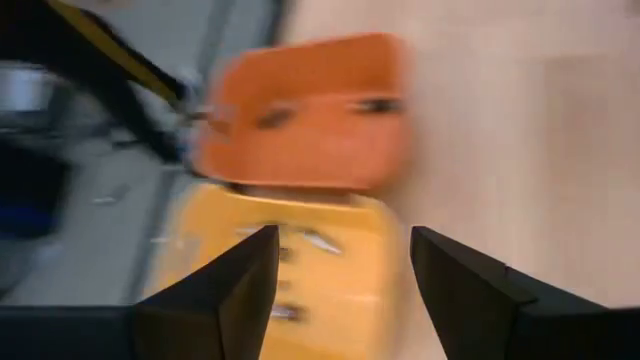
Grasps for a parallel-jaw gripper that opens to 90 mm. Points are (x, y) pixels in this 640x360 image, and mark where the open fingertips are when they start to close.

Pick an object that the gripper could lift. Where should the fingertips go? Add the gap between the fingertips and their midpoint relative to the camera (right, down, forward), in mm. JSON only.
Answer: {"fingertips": [[389, 152], [411, 173]], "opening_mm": 30, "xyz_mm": [74, -20, 308]}

